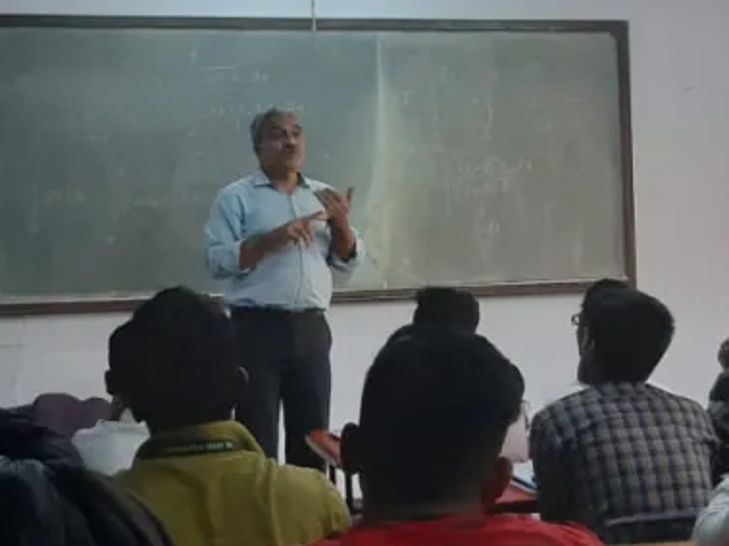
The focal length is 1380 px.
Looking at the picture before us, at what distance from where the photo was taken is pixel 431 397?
1606mm

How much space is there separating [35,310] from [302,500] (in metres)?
3.38

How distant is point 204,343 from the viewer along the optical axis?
2.14 m

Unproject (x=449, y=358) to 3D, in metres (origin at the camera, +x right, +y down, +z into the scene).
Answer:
(0.10, 0.10, 1.66)

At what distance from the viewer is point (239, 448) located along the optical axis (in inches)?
79.3

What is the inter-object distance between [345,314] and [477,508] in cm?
391

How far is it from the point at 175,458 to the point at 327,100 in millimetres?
3599

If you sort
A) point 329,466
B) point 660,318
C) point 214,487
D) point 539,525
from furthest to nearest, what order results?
point 329,466 > point 660,318 > point 214,487 > point 539,525

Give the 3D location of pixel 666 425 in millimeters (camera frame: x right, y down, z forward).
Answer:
(609, 310, 2843)

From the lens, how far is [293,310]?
4.78m

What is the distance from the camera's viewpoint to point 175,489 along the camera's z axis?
6.37ft

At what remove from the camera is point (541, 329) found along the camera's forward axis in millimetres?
5755

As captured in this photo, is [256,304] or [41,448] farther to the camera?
[256,304]

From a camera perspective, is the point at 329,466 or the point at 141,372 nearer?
the point at 141,372

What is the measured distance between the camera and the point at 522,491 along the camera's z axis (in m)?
3.17

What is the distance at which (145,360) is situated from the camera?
2.12 metres

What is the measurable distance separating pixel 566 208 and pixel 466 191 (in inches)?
17.5

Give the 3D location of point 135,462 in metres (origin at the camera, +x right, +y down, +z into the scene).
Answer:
(-0.34, 0.28, 2.01)

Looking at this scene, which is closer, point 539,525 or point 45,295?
point 539,525

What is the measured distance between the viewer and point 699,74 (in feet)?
19.6

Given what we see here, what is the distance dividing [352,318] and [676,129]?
1.63 metres

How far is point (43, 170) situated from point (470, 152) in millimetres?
1701

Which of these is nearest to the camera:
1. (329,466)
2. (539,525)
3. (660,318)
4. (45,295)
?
(539,525)
